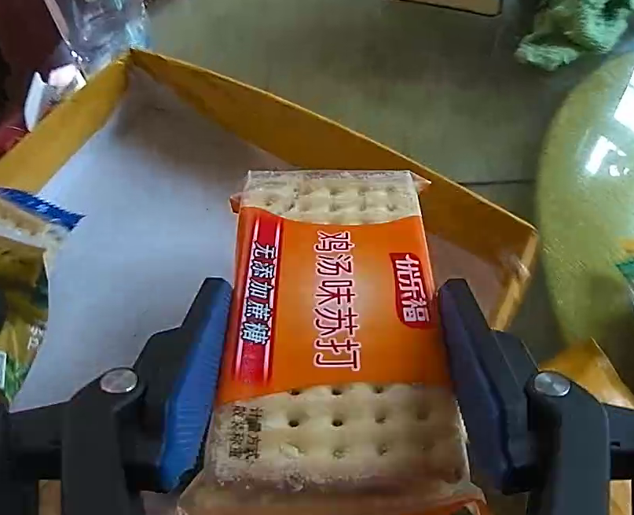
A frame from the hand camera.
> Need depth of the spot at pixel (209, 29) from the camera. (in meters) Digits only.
0.317
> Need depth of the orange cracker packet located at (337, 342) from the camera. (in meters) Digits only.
0.113
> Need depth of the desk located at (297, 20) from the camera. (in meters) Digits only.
0.304
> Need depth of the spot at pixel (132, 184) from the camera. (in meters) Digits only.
0.234
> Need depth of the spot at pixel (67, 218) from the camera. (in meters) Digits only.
0.192
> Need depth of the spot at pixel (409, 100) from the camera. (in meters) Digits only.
0.260
